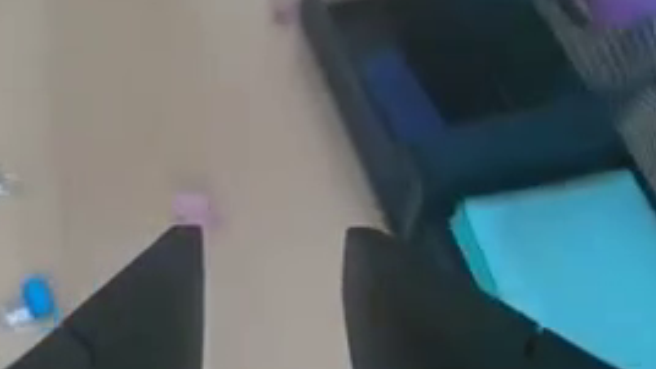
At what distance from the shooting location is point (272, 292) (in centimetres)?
29.9

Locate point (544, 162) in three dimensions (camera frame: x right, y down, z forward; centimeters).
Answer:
(8.1, -0.9, 31.8)

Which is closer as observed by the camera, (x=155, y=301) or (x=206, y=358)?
(x=155, y=301)

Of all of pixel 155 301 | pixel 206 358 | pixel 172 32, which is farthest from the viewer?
pixel 172 32

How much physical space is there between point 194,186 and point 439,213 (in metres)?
0.096

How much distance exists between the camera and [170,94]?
33.7 cm

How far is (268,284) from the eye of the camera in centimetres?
30.1

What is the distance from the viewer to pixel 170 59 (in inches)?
13.62

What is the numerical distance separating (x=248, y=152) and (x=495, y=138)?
0.097m

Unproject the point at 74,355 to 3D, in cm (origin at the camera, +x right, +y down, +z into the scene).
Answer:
(-2.2, 1.5, 6.6)

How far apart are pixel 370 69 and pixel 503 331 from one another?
27.2 centimetres

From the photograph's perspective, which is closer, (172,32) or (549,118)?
(549,118)

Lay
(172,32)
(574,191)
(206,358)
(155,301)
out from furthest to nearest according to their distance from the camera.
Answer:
(172,32), (574,191), (206,358), (155,301)

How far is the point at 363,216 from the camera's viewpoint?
318mm

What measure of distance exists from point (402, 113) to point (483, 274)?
0.243ft

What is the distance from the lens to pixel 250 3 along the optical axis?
0.365m

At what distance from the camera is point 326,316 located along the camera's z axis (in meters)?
0.297

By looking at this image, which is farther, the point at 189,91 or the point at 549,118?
the point at 189,91

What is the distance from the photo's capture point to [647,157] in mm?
321

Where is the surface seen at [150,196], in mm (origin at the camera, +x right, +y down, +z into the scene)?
(-72, 5, 313)

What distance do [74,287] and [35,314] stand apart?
1.8cm

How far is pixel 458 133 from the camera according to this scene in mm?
287

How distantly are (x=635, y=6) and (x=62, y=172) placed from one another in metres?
0.215
